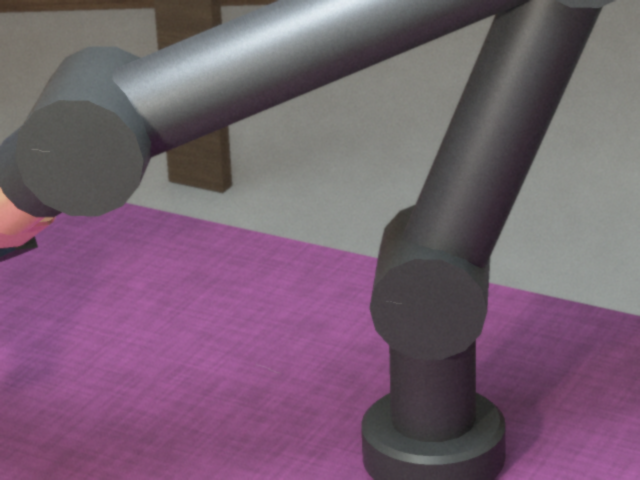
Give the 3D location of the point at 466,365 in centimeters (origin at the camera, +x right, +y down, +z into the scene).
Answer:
(9.8, 8.4, 129.8)

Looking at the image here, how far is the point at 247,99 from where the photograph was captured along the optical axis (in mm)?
1144

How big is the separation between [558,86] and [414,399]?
24.4 centimetres

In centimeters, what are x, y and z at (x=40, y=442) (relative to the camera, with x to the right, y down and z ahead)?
(-20.1, 14.6, 139.5)

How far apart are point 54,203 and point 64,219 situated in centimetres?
57.3

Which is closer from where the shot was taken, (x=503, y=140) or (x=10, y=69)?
(x=503, y=140)

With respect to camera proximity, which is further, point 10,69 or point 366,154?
point 10,69

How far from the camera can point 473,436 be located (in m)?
1.319

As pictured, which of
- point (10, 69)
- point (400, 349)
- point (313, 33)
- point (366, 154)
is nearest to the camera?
point (313, 33)

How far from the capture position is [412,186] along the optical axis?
3.656 meters

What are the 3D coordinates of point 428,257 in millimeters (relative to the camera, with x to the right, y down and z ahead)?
(69, 11, 1238)

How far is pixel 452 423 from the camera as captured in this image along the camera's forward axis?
51.59 inches

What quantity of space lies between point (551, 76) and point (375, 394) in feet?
1.133

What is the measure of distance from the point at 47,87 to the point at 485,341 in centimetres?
48.3

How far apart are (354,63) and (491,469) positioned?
327 mm

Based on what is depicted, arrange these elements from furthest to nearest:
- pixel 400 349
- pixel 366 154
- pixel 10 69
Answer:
pixel 10 69 > pixel 366 154 > pixel 400 349

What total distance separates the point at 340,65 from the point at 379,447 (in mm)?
299

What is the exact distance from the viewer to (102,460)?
137.2cm

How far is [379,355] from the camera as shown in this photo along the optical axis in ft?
4.874

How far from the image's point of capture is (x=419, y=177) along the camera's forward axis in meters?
3.690

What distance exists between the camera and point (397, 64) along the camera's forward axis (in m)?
4.191

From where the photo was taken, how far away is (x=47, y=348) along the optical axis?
1513 millimetres

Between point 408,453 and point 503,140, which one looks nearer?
point 503,140
